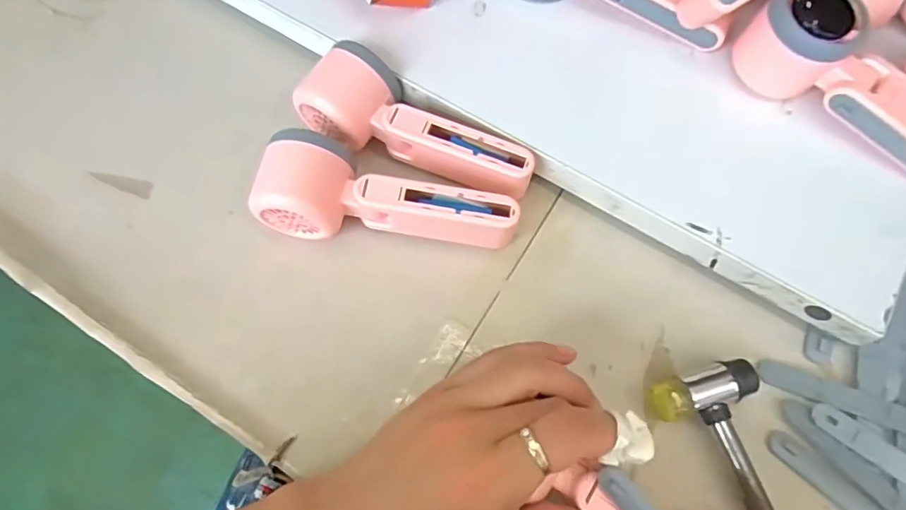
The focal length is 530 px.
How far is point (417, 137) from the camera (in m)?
0.330
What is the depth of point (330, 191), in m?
0.317
